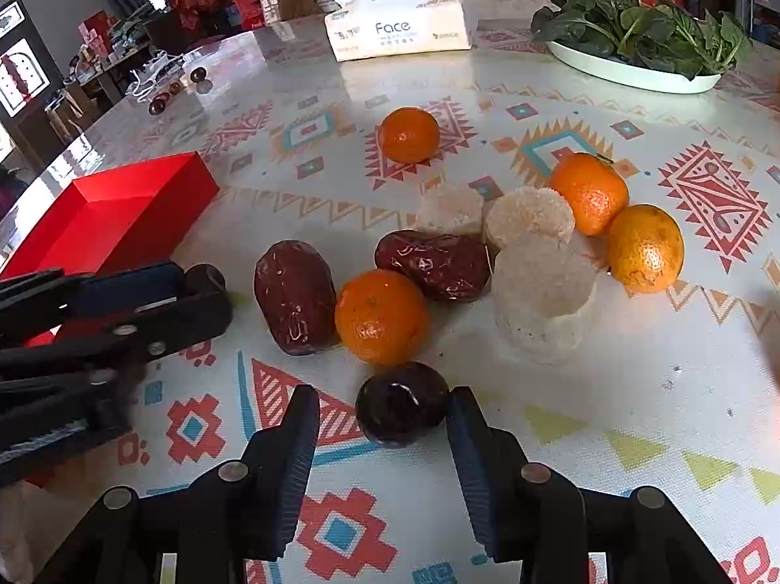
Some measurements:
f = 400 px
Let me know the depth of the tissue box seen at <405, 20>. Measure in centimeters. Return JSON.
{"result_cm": 30.3}
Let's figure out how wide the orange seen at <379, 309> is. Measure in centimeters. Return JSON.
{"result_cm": 3.1}
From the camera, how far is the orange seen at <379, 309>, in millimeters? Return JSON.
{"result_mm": 128}
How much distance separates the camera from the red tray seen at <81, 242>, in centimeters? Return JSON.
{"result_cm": 28.7}
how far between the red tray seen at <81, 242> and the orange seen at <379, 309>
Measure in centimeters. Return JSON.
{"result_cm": 32.0}
